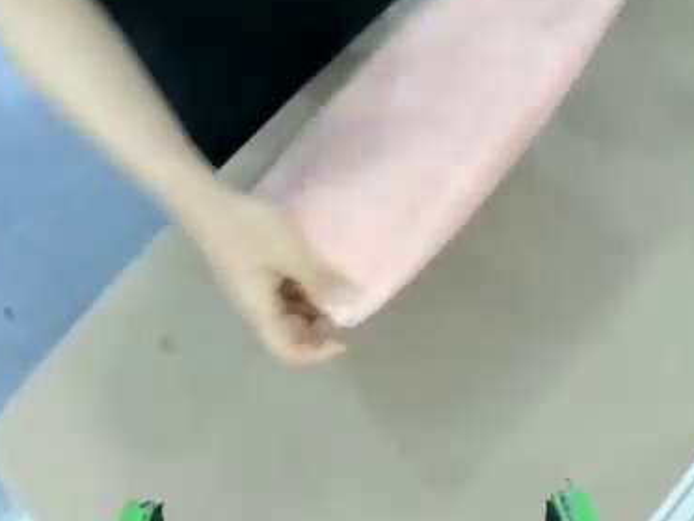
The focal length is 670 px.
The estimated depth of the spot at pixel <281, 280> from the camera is 494 mm.
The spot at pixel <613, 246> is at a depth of 687 mm.
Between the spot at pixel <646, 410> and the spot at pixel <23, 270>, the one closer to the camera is the spot at pixel <646, 410>.
